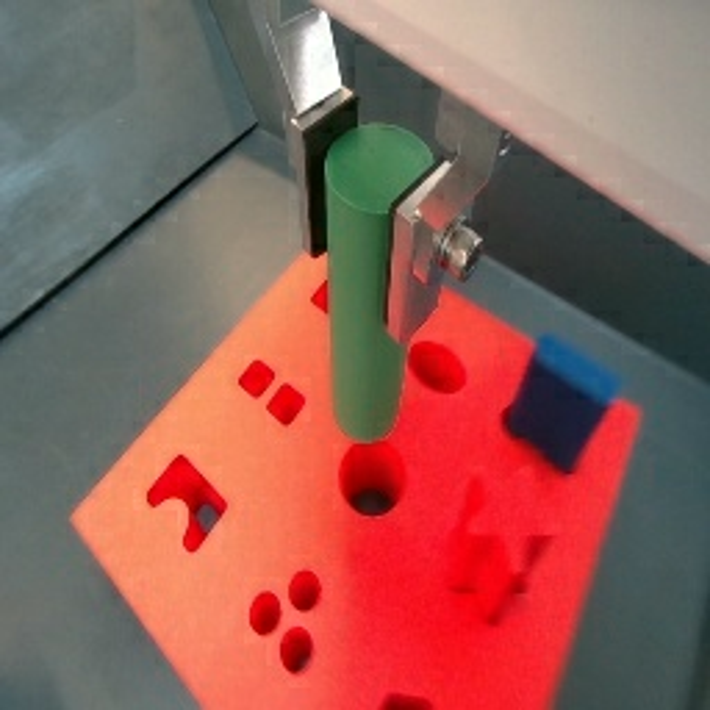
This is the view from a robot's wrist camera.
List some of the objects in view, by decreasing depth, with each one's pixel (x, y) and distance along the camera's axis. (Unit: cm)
red board with holes: [275, 558]; 21.7 cm
blue block: [561, 397]; 20.9 cm

